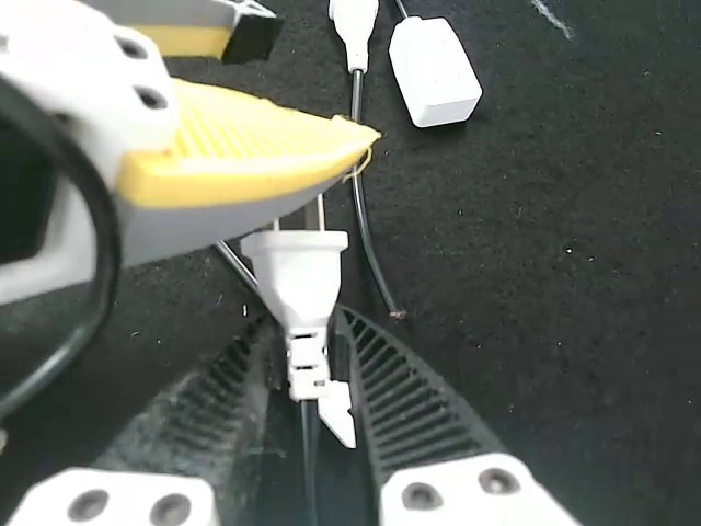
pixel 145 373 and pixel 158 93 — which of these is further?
pixel 145 373

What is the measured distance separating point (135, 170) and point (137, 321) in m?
0.149

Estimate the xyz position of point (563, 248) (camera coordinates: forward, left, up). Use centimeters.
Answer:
(23.3, -10.2, 0.4)

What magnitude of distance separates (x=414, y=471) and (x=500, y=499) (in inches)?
0.50

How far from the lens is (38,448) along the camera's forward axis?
18.3 cm

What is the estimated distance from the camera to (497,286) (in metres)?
0.223

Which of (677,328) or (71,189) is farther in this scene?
(677,328)

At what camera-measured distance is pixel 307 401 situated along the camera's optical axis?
12.4cm

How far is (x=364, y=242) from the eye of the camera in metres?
0.216

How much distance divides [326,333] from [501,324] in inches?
4.77

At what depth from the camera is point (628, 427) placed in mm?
212

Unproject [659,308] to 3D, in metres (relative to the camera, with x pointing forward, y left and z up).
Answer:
(0.230, -0.145, -0.024)

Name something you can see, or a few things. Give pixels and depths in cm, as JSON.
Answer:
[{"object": "white socket block", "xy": [436, 70], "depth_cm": 22.7}, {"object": "white two-prong plug", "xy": [295, 270], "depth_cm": 11.7}]

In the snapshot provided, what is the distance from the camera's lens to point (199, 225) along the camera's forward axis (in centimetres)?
8.1

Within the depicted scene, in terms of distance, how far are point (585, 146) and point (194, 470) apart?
0.241 meters

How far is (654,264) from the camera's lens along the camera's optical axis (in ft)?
0.776

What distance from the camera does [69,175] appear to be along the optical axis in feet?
0.202

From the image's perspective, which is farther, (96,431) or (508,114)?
(508,114)
